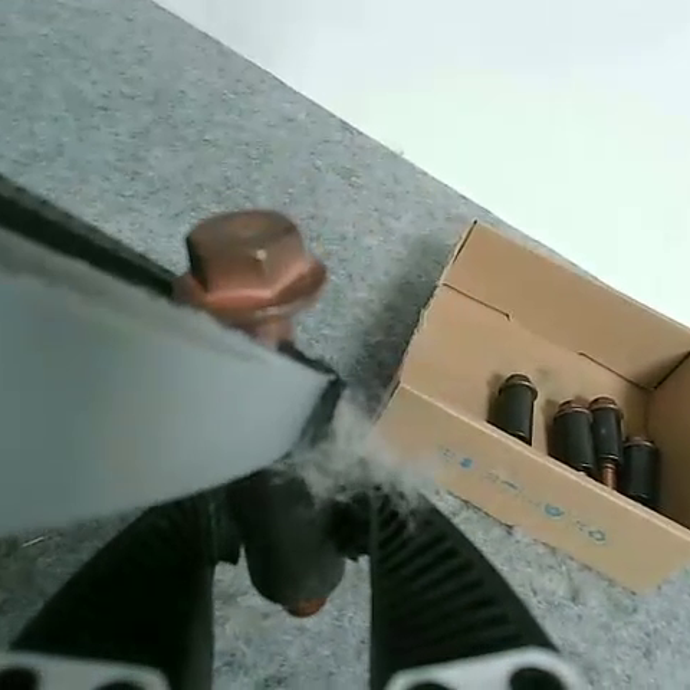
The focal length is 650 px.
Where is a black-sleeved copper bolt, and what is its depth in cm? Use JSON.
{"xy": [512, 410], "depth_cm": 33.8}
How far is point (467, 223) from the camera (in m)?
0.490
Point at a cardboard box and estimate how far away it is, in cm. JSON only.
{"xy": [509, 309], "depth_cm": 40.7}
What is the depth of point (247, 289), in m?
0.080
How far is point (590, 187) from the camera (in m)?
0.455
